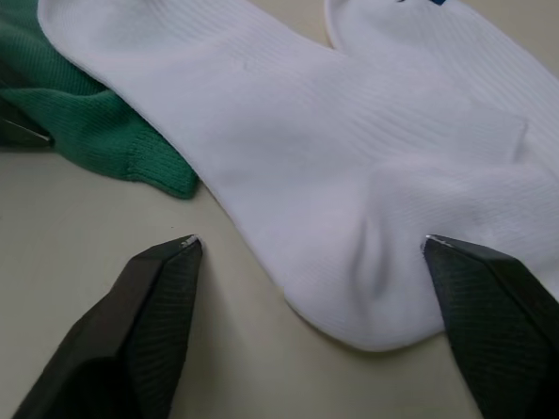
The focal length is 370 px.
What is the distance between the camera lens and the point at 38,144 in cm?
12.1

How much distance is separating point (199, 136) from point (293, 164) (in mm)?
30

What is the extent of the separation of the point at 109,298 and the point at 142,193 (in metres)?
0.054

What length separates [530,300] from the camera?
6.3 cm

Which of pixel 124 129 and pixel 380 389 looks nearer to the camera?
pixel 380 389

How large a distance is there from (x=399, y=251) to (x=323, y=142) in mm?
40

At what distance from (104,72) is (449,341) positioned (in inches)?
5.40

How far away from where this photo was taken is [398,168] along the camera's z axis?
0.108 m

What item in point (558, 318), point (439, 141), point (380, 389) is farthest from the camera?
point (439, 141)

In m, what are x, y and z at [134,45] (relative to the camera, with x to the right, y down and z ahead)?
(-0.055, -0.062, 0.139)

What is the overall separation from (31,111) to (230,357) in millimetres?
100

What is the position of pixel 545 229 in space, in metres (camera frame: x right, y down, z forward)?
(0.072, 0.005, 0.097)

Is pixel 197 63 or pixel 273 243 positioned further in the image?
pixel 197 63

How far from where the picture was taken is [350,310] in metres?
0.090

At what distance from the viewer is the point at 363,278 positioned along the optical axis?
0.305 feet

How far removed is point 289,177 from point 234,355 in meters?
0.051

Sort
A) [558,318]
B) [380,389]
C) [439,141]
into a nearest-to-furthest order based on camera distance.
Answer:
[558,318] < [380,389] < [439,141]

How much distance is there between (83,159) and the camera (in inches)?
4.61

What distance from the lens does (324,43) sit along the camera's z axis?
0.546 ft

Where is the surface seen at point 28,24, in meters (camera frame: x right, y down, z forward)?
(-0.097, -0.072, 0.141)

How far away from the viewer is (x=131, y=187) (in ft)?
0.379

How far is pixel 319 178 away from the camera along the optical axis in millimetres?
108
